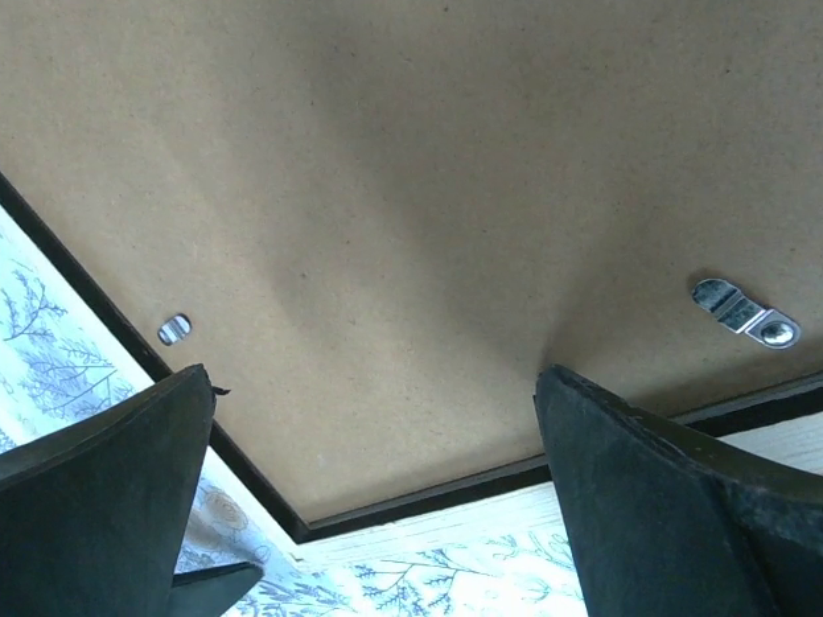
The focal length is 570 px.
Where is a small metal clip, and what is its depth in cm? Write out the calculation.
Position in the image: (754, 320)
Edge pixels: (696, 286), (793, 343)
Apparent size = sqrt((793 - 696)^2 + (343 - 286)^2) = 113 px
Real size ≈ 2.3 cm
Distance from the camera = focal length * real size / apparent size = 570 * 2.3 / 113 = 11.6 cm
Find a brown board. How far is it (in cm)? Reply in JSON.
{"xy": [427, 180], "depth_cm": 13.8}
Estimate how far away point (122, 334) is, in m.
0.229
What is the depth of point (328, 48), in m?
0.132
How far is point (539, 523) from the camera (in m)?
0.188
